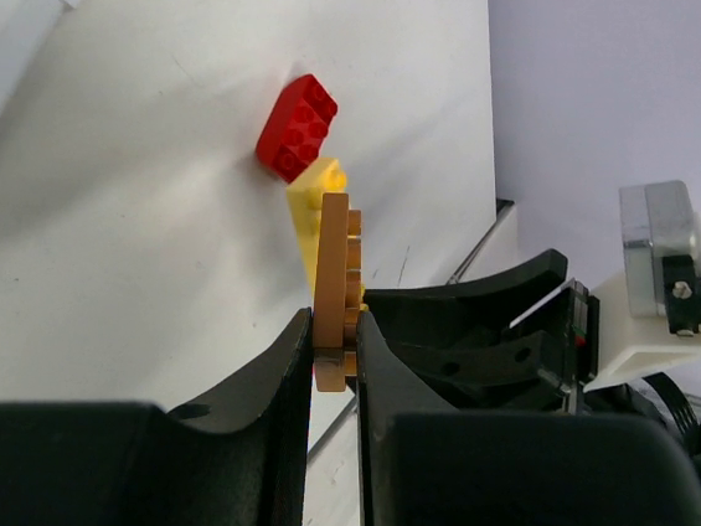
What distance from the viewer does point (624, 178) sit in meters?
0.549

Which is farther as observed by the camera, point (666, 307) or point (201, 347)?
point (201, 347)

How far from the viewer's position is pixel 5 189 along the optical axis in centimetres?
18.5

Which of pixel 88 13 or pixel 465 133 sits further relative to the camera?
pixel 465 133

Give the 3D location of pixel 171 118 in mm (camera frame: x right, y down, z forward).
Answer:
(-87, -71, 236)

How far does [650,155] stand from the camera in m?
0.521

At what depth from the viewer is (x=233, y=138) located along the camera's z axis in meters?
0.269

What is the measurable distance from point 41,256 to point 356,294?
0.138 meters

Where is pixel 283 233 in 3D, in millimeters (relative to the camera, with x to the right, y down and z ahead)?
(-43, -19, 315)

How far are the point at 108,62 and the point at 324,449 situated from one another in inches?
12.43

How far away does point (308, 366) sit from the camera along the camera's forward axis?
12.0cm

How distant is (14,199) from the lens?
189mm

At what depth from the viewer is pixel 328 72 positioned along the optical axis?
1.051 feet

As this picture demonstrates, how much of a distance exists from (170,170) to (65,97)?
0.186 feet

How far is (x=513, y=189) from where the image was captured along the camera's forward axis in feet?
2.097

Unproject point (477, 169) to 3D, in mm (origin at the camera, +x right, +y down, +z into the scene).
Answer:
(144, -107, 552)

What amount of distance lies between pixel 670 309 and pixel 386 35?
0.942 ft

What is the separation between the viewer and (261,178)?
291mm

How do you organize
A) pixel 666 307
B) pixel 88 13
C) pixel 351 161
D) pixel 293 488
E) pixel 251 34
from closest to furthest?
1. pixel 293 488
2. pixel 666 307
3. pixel 88 13
4. pixel 251 34
5. pixel 351 161

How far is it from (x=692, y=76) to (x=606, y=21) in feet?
0.323

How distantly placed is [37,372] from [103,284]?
4.5 cm

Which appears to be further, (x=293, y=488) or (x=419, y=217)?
(x=419, y=217)

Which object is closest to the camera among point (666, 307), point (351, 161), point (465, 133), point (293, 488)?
point (293, 488)
